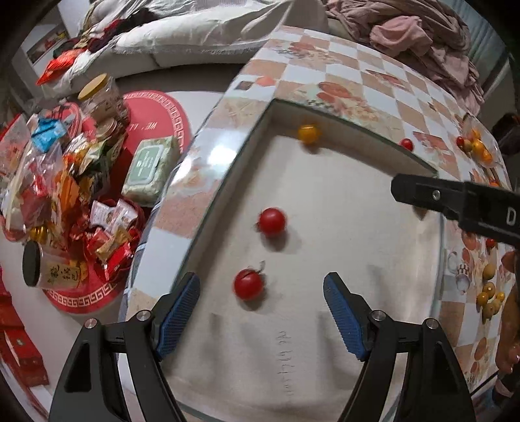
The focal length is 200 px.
**Question:** Hey, how wide's the red cherry tomato at (271, 223)? A rough figure will do.
**Answer:** 2 centimeters.

**Question:** Please give distance of the white tray at (228, 369) from the red cherry tomato at (271, 223). A rough figure will do.
**Answer:** 13 centimeters.

